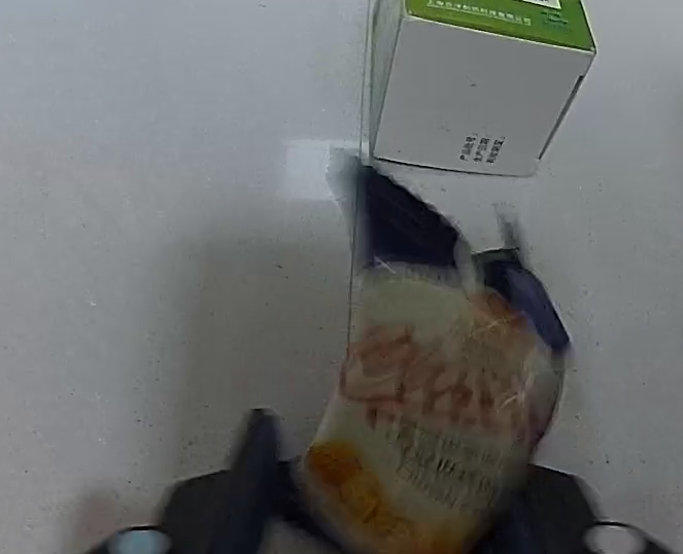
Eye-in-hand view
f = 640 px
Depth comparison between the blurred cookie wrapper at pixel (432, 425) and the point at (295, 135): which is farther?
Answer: The point at (295, 135), I'd say.
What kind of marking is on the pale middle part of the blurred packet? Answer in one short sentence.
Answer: It has large reddish lettering with smaller dark text below it.
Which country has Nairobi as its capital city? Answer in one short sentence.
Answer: Nairobi is the capital of Kenya.
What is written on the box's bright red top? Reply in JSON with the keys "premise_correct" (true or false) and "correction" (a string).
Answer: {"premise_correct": false, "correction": "The top of the box is green, not red."}
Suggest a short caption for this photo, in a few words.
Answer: Gripper holding a blurred snack packet
